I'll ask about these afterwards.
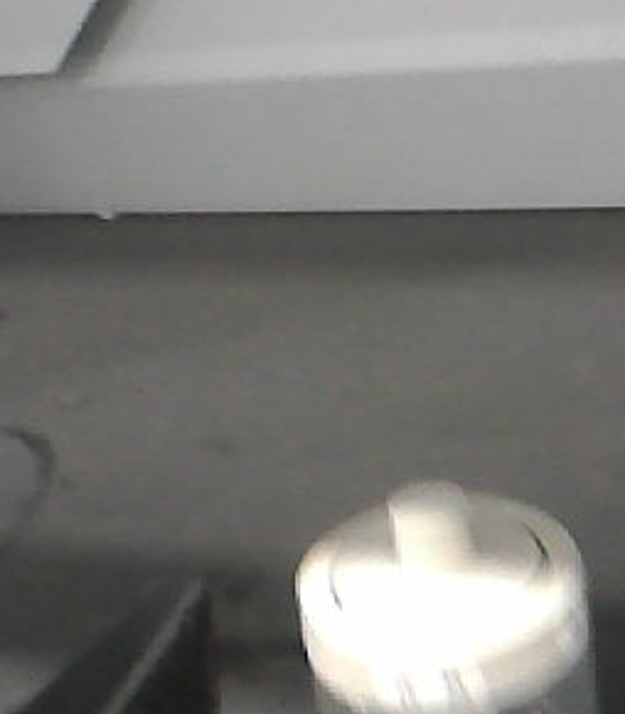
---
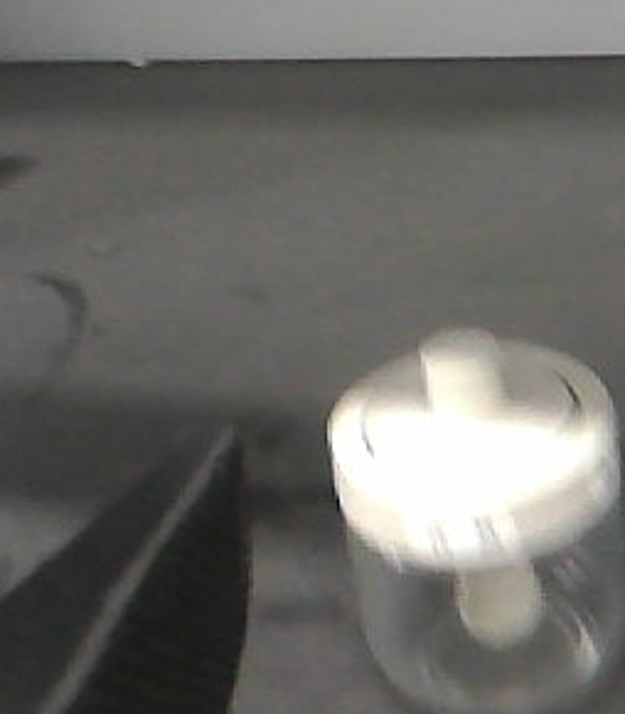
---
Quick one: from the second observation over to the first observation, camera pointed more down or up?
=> up
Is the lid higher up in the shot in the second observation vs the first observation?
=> yes
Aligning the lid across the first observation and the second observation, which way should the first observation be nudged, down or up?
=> up
